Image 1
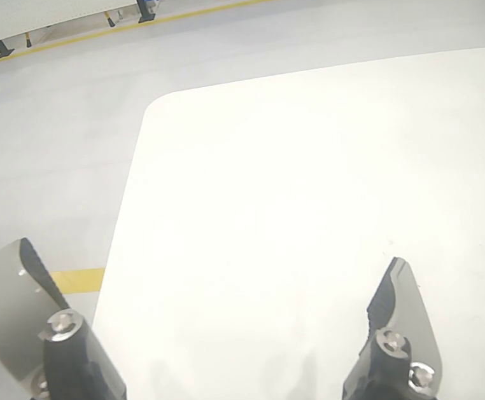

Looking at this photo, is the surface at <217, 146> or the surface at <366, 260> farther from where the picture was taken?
The surface at <217, 146>
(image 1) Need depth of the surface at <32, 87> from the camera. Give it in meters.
2.38 m
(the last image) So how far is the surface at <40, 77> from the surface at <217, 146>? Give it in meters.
2.73 m
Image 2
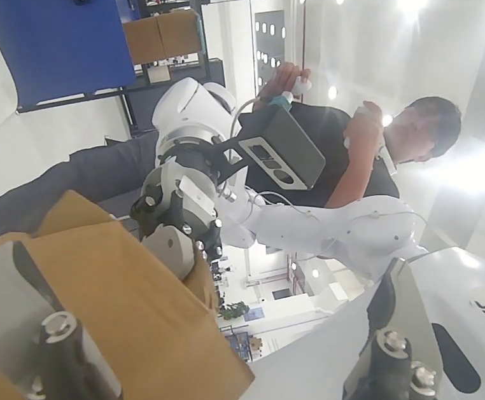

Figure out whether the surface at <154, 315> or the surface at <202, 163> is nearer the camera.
The surface at <154, 315>
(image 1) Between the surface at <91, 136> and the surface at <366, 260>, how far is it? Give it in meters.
1.84 m
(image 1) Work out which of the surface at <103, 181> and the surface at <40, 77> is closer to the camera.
The surface at <103, 181>
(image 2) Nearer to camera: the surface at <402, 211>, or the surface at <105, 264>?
The surface at <105, 264>
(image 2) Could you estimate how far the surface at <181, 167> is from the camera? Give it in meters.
0.28 m
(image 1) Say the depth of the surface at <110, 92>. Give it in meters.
2.10 m
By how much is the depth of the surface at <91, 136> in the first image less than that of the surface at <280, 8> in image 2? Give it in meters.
4.39 m
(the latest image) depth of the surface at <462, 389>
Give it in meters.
0.26 m
